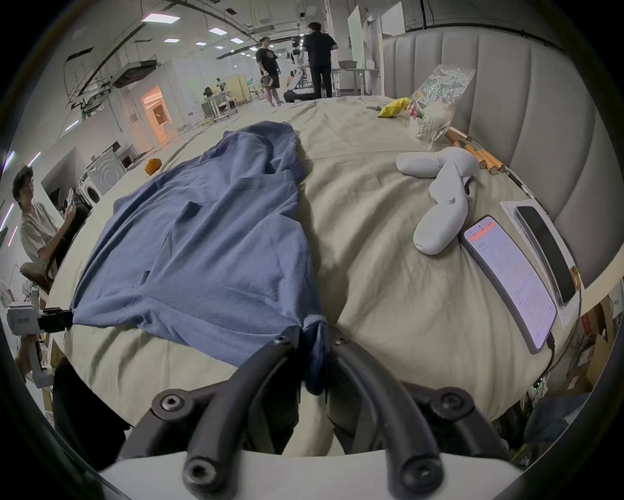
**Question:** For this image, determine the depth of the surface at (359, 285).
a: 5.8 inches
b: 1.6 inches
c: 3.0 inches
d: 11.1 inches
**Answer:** a

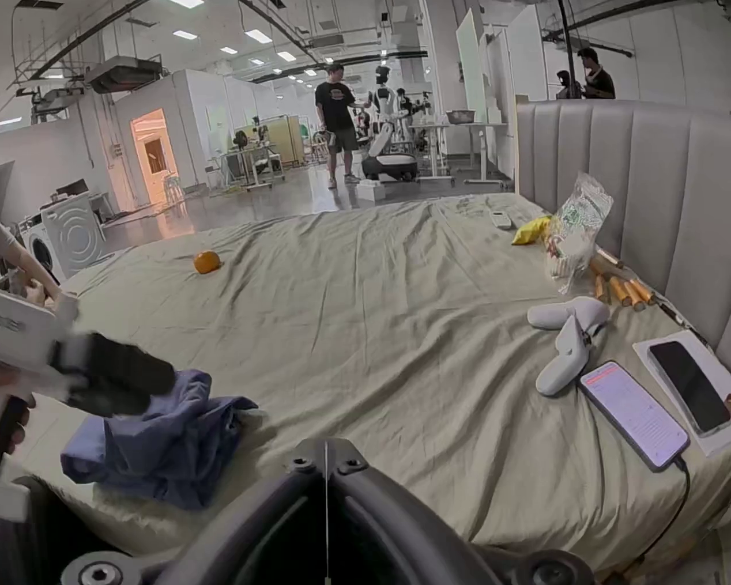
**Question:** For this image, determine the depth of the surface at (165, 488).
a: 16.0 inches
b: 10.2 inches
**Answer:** b

